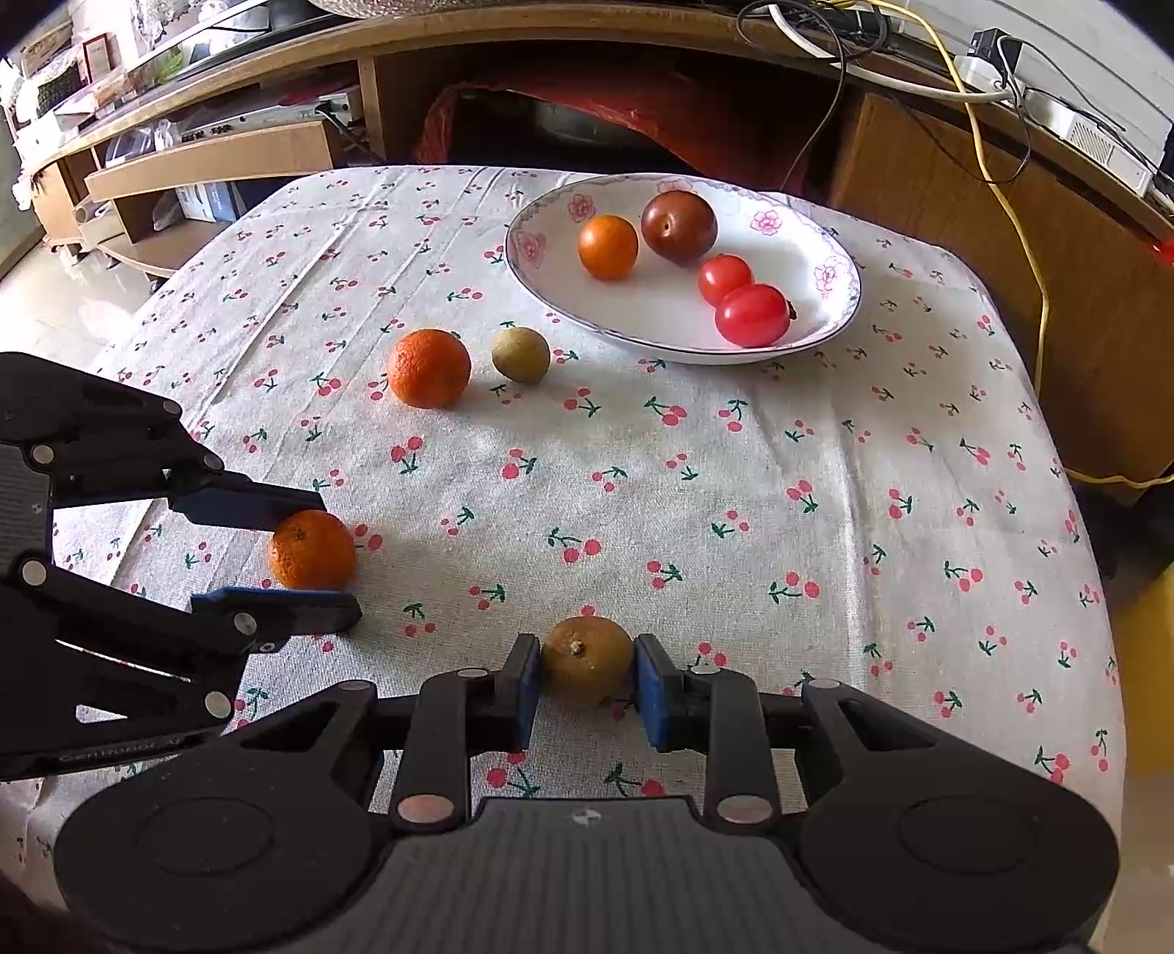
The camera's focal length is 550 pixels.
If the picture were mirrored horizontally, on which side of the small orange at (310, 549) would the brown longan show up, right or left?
Left
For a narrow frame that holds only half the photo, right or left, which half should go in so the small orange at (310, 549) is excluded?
Right
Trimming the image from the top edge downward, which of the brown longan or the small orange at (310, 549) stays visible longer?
The small orange
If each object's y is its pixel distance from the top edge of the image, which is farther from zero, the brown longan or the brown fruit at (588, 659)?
The brown fruit
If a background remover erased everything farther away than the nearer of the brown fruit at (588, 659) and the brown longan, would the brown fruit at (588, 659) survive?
Yes
